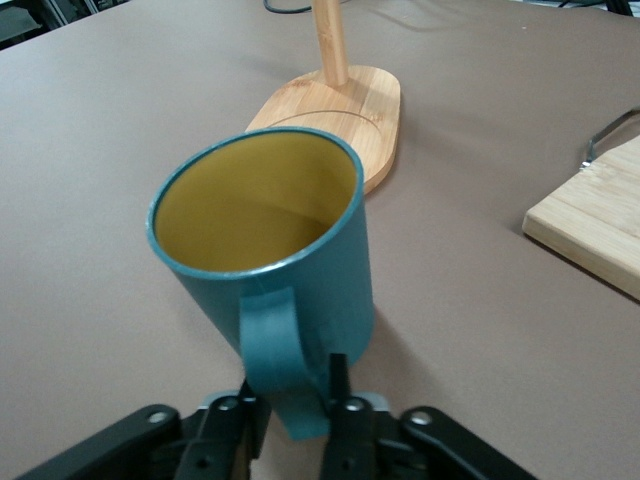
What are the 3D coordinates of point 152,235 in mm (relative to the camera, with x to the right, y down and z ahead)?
(-57, -3, 129)

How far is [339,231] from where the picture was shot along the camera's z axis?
0.122 m

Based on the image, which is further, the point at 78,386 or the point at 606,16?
the point at 606,16

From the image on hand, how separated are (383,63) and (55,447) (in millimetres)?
429

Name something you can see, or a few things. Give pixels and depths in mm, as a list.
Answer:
- cup (269, 250): 203 mm

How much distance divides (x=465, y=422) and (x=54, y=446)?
0.651 ft

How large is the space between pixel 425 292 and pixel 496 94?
0.224 metres

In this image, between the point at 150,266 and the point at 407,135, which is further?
the point at 407,135

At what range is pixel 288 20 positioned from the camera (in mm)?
584

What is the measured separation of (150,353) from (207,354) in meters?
0.036

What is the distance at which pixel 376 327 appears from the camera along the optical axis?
0.206m

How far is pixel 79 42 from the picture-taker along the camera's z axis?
710 mm

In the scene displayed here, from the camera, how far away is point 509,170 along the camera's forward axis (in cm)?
27.0

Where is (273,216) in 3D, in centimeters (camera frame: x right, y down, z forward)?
(-2.5, -1.4, 19.3)

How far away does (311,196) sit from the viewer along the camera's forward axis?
0.607ft

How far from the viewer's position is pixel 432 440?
10.0 cm

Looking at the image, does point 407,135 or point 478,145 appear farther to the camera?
point 407,135

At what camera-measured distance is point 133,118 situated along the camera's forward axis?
440 mm
